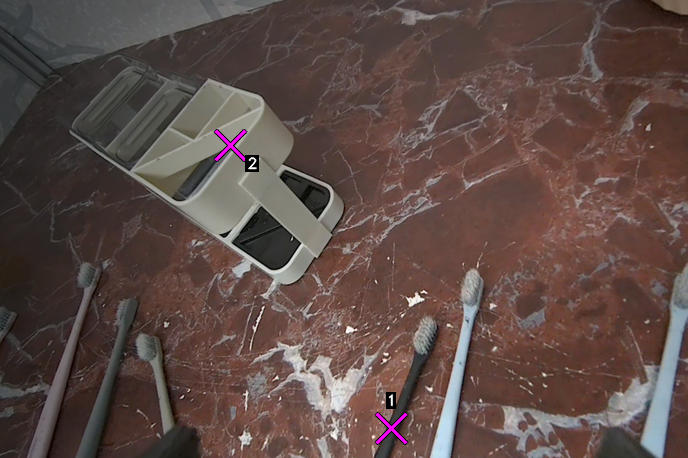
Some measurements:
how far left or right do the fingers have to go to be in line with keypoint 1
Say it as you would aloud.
two millimetres left

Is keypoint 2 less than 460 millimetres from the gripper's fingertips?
yes

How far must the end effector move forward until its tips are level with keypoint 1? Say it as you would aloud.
ninety-seven millimetres

